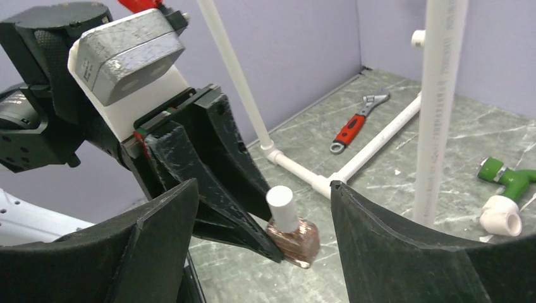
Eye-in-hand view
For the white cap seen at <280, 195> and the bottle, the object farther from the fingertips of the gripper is the bottle.
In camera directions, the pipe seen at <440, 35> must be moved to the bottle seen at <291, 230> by 11.0 centimeters to the left, 13.6 centimeters down and 2.0 centimeters back.
